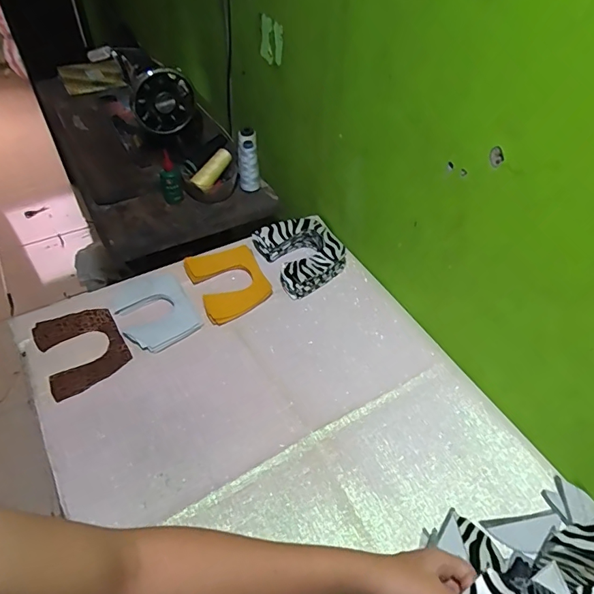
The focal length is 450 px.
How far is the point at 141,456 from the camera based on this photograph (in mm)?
624

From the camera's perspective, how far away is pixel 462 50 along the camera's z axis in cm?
53.5

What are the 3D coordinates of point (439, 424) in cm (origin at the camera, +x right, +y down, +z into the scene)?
(21.2, 19.0, 67.6)

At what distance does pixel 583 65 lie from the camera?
0.432 m

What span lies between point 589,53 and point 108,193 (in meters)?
0.958

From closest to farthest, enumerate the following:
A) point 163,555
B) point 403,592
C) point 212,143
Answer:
point 163,555
point 403,592
point 212,143

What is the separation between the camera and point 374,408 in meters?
0.691

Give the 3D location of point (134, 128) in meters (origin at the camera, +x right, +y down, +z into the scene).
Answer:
(-0.451, -0.468, 1.256)

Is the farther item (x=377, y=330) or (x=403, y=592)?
(x=377, y=330)

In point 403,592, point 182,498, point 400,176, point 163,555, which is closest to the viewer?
point 163,555

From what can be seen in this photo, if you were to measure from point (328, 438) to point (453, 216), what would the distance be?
1.202 ft

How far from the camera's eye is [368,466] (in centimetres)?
62.9

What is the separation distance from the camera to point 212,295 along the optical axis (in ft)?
2.722

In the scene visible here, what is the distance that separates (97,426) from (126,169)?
2.614 feet

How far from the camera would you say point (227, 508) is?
58.4 centimetres

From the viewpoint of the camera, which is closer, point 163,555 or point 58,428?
point 163,555

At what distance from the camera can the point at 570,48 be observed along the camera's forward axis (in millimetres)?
438

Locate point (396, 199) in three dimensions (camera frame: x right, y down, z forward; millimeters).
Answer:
(167, -163, 758)

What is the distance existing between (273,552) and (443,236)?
1.604ft

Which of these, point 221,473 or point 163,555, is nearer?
point 163,555

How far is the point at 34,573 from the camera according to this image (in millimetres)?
259

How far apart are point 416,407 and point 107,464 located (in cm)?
45.1

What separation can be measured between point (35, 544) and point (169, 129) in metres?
0.937
